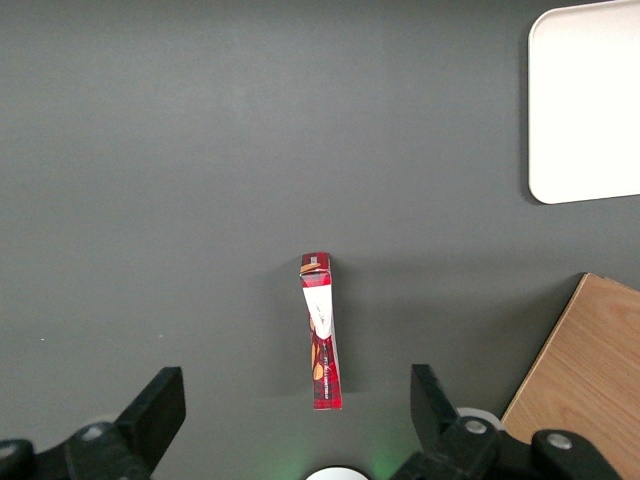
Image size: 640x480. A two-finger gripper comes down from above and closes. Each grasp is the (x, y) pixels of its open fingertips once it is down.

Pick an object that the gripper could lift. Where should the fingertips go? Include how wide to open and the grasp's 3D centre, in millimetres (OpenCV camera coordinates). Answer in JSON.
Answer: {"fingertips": [[305, 337], [339, 334]], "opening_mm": 49, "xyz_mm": [-1, 128, 549]}

